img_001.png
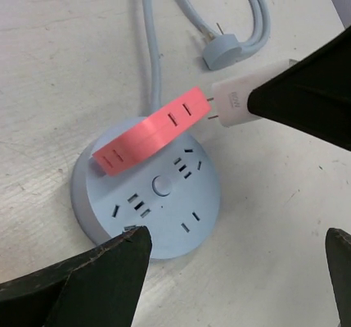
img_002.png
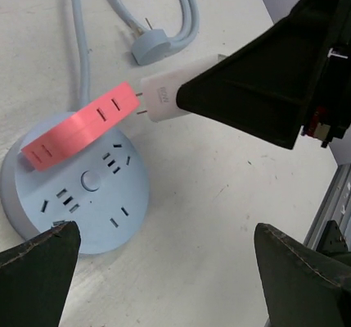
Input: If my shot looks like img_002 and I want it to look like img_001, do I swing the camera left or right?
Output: Left.
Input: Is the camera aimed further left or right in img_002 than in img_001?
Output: Right.
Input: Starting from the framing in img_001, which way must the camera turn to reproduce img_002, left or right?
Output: Right.
